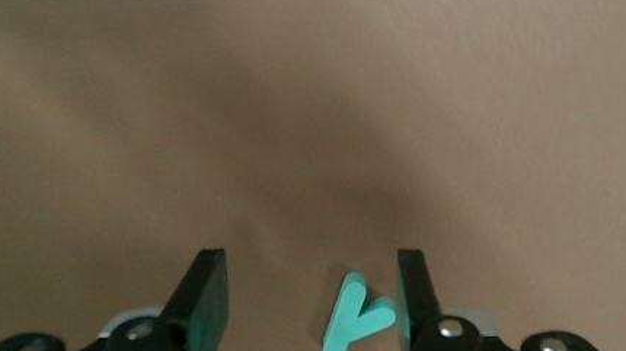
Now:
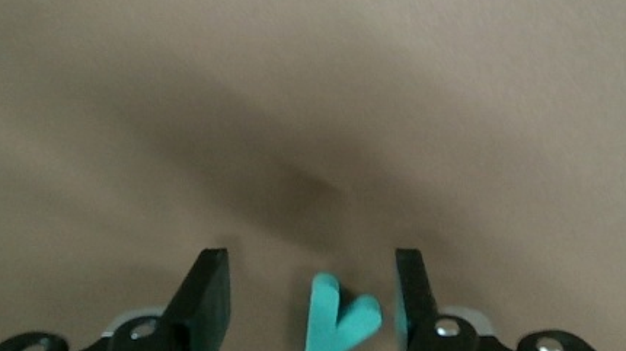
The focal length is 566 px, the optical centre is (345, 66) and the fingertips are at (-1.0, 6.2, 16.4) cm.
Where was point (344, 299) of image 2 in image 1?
[370, 293]
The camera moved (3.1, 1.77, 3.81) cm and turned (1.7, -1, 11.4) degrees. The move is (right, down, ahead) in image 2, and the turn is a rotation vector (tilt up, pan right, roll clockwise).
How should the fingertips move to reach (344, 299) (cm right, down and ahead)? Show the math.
Same point in image 1: (370, 293)
Lens distortion: small
With the camera's turn undone = (370, 293) rotated by (-1.7, 1, -11.4) degrees = (427, 302)
Parallax in x = 427 − 344 = 83 px
Pixels from centre = 427 − 345 = 82 px
Depth = (focal length × move right − pixels from centre × move ahead) / parallax = (566 × 3.1 − 82 × 3.81) / 83 = (1754.6 − 312.42) / 83 = 1442.18 / 83 = 17.4 cm
Right of the camera = (x − centre x) × depth / focal length = (344 − 345) × 17.4 / 566 = 0.0 cm
Down from the camera = (y − centre y) × depth / focal length = (299 − 66) × 17.4 / 566 = 7.2 cm
Offset = (right, down, depth) − fingertips = (0.0, 7.2, 17.4) − (-1.0, 6.2, 16.4) = (1.0, 1.0, 1.0) cm
Would the fingertips close on that exact spot? maybe
